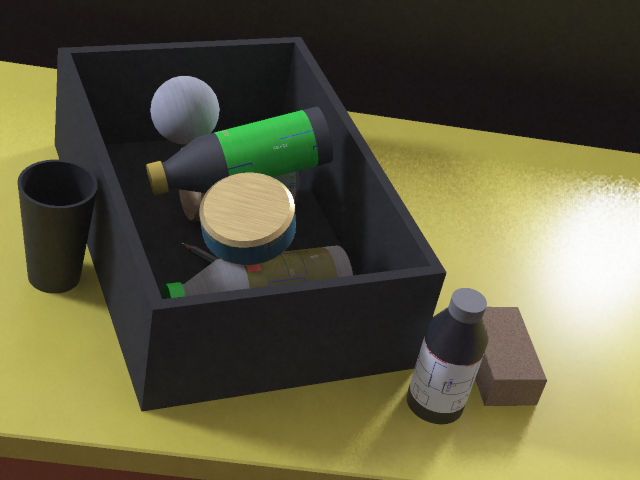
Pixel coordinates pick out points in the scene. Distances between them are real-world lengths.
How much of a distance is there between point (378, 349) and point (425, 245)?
0.102 meters

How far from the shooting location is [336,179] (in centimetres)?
123.2

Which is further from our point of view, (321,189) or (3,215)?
(321,189)

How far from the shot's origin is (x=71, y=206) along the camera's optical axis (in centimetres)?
104.9

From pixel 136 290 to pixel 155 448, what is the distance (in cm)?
13.1

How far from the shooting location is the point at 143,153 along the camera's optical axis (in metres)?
1.301

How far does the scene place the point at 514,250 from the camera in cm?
128.6

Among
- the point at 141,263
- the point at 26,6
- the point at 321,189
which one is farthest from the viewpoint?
the point at 26,6

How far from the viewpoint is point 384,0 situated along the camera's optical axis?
4.851ft

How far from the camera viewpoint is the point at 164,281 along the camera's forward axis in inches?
45.47

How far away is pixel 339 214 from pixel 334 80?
0.364m

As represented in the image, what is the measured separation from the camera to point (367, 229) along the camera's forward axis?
117.3cm

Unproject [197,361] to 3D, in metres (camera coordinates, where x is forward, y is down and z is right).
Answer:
(1.015, 0.101, -0.102)

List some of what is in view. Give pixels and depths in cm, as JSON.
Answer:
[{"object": "bottle", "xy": [449, 359], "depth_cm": 102.8}, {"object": "can", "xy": [248, 218], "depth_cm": 107.5}]

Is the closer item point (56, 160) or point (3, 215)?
point (56, 160)

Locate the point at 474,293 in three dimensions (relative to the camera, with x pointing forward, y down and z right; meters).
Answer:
(1.026, 0.045, 0.130)

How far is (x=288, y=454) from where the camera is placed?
3.360 feet

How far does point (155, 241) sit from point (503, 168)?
0.431m
